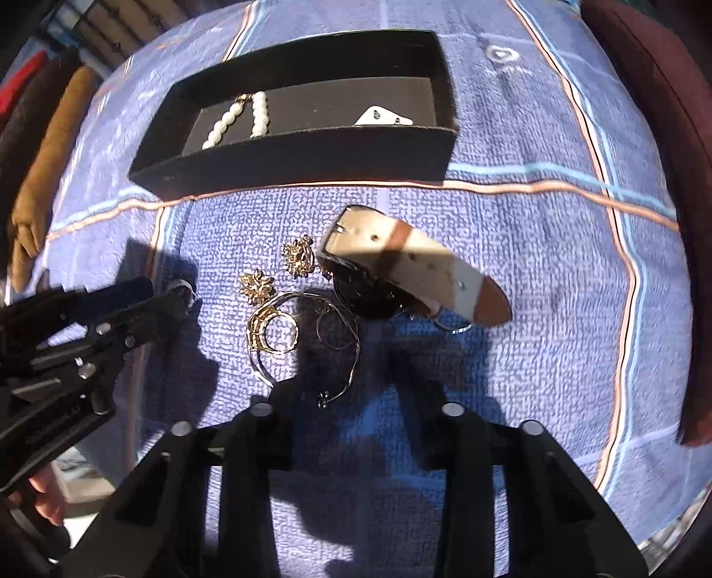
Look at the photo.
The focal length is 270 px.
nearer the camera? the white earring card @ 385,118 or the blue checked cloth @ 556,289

blue checked cloth

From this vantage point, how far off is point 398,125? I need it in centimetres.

9.6

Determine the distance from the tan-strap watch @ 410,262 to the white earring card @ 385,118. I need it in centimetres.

11.6

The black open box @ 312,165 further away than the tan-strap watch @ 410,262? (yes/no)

yes

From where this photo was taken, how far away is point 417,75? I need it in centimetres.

14.7

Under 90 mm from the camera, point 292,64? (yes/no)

no

